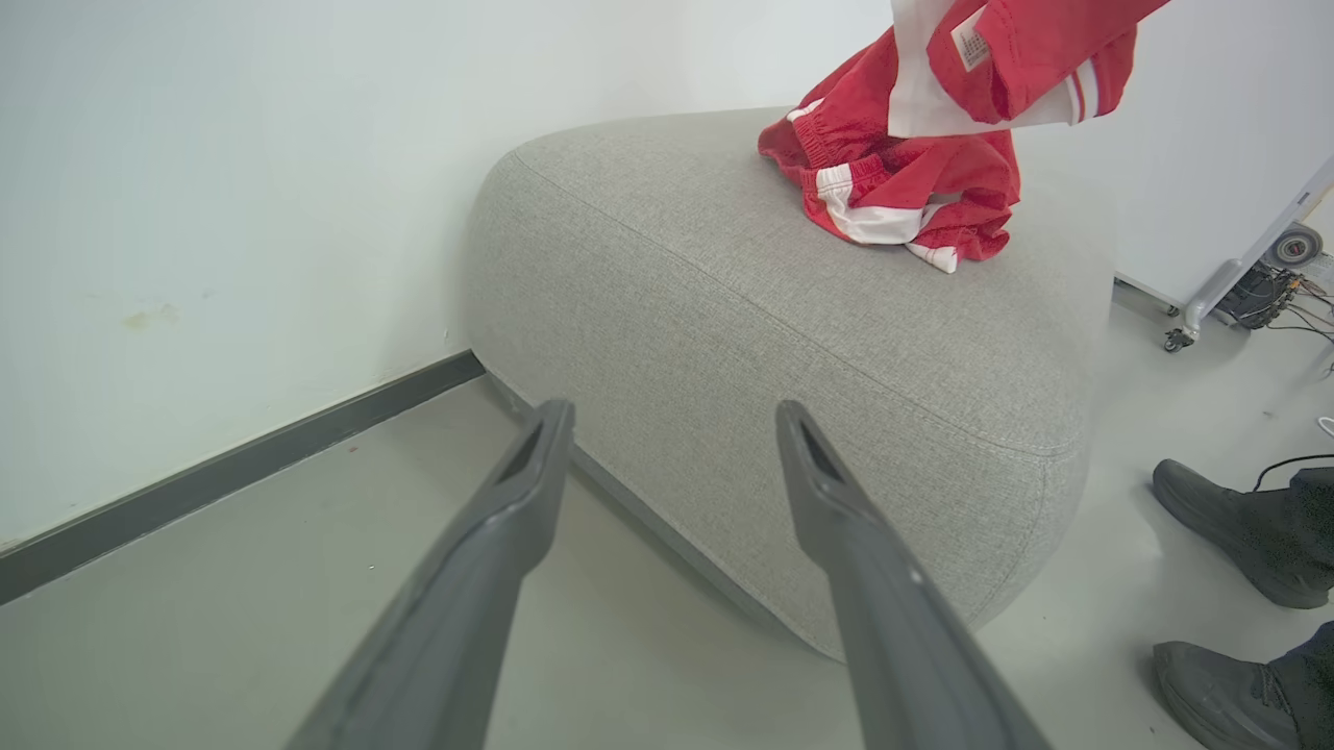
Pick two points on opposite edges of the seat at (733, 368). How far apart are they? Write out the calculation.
Real size ~ 55.7 cm
Edges: (461, 310), (1090, 445)
Size in pixels = sqrt((1090 - 461)**2 + (445 - 310)**2) = 643 px
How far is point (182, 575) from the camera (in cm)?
43.2
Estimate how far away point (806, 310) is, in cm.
34.9
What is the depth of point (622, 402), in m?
0.434
